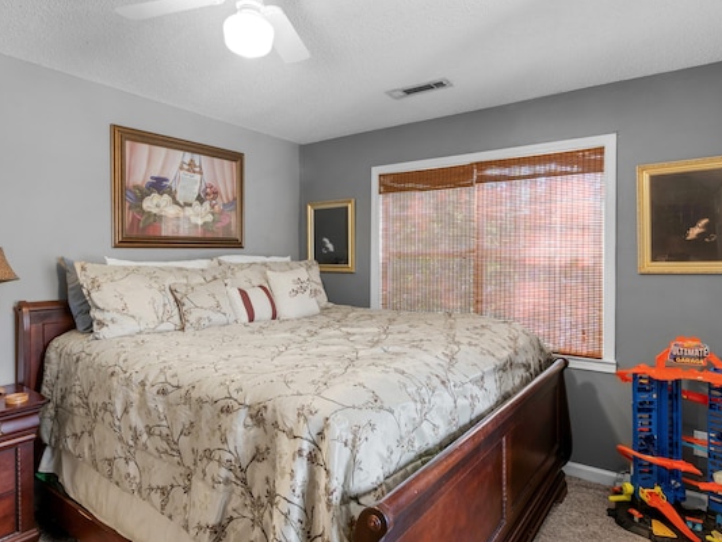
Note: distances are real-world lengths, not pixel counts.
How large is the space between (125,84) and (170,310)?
1492 millimetres

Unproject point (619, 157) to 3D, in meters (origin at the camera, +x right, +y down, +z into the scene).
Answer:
(1.61, -0.70, 2.87)

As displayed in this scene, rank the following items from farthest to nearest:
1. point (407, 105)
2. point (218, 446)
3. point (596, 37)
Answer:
point (407, 105) → point (596, 37) → point (218, 446)

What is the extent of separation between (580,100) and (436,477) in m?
2.67

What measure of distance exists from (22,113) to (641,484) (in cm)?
392

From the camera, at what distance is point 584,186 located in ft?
9.88

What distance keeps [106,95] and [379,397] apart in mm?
2717

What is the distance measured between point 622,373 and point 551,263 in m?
0.88

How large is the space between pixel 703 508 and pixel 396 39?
301 centimetres

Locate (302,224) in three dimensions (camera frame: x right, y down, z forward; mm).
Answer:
(-550, -444, 4402)

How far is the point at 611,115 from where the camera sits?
114 inches

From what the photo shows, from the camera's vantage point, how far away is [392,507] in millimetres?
1146

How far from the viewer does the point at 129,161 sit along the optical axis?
3.08 metres

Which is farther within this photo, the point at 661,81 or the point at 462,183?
the point at 462,183

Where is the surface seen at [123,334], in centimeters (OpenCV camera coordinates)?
(-123, 33, 242)

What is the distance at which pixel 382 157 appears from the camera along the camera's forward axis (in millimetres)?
3928

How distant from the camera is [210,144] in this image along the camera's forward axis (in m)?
3.59

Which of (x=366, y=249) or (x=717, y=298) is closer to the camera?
(x=717, y=298)

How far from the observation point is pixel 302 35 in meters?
2.30

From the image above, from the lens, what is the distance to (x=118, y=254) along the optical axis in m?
3.06

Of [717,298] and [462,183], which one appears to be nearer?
[717,298]

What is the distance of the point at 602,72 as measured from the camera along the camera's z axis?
2.74 m

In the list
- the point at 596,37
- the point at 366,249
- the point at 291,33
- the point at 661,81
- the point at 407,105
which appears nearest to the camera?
the point at 291,33
